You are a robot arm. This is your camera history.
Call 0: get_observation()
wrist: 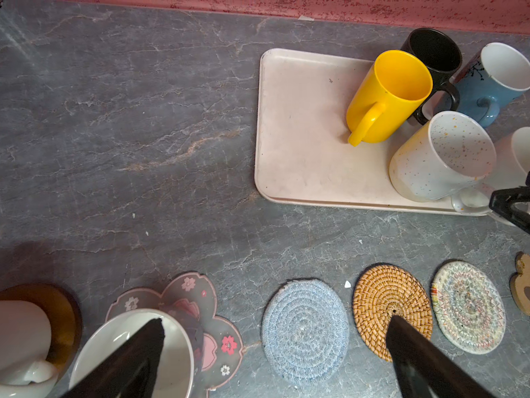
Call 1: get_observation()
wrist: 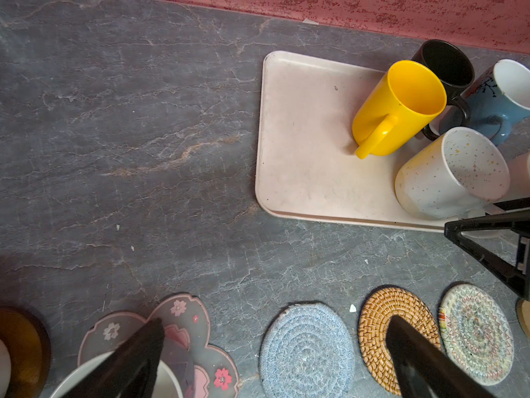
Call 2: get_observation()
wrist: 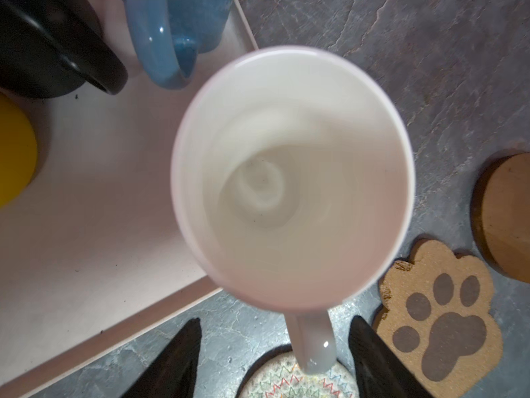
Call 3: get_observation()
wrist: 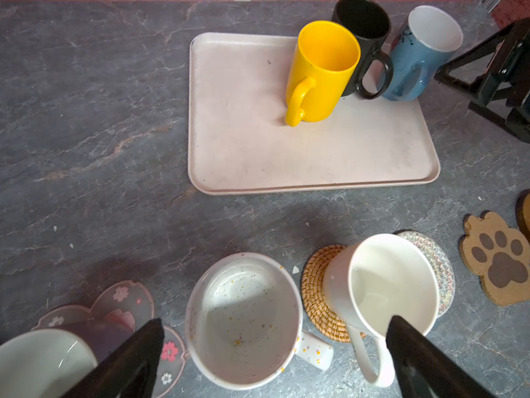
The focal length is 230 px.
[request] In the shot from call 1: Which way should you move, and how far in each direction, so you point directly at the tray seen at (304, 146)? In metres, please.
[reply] right by 0.047, up by 0.002
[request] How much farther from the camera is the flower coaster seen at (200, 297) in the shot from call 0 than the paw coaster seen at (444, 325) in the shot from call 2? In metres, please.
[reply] 0.080
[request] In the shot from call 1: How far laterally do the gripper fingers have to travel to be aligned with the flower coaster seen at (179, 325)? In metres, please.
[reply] left by 0.098
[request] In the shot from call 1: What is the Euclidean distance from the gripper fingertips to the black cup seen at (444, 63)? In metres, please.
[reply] 0.424
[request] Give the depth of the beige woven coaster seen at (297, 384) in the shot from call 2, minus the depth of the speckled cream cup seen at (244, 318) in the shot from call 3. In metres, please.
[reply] -0.083
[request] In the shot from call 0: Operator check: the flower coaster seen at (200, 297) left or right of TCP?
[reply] left
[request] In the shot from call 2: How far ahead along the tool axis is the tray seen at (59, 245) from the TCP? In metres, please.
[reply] 0.065
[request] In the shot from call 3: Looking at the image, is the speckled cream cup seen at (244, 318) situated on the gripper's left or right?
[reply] left
